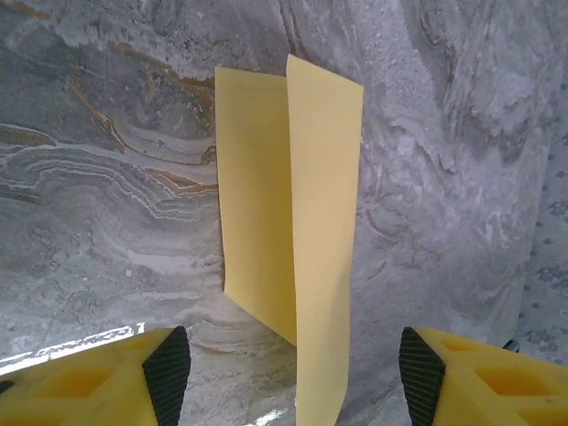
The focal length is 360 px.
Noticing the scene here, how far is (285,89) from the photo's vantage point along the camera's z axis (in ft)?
0.556

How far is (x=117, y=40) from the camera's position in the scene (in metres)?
0.120

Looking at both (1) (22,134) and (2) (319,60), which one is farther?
(2) (319,60)

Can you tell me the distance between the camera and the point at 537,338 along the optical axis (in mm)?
614

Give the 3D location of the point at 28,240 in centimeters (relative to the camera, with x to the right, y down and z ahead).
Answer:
(-8.0, 0.9, 11.2)

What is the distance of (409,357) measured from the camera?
8.6cm

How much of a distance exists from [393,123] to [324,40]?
83 mm

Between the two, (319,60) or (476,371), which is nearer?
(476,371)

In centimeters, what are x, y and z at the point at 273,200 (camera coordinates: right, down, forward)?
(-0.5, -0.6, 17.3)

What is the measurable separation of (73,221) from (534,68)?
0.528 m

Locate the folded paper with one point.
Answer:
(289, 220)

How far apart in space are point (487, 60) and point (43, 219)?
0.377m

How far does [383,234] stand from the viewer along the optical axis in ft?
0.841

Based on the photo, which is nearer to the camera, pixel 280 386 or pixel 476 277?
pixel 280 386

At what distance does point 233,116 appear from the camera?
0.508 ft

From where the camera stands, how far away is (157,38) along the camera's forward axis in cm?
12.8

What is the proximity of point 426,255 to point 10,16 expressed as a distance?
0.999ft

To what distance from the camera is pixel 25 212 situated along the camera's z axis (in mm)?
111
